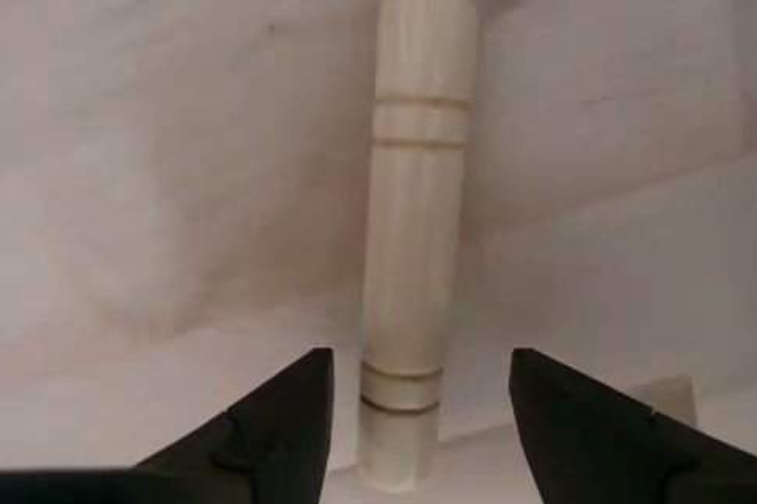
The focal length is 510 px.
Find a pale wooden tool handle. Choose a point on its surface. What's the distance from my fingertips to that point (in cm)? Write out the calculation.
Where the fingertips would meet: pixel (426, 376), depth ≈ 11.0 cm
Pale wooden tool handle: pixel (415, 266), depth ≈ 9.6 cm
Ahead = object depth - fingertip depth = 9.6 - 11.0 = -1.4 cm
Right of the fingertips ≈ -0.3 cm
Down from the fingertips ≈ -2.3 cm
Total distance = √(ahead² + right² + down²) = √((-1.4)² + (-0.3)² + (-2.3)²) = 2.7 cm
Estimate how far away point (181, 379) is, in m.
0.125
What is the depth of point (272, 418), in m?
0.074
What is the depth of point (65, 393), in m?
0.128
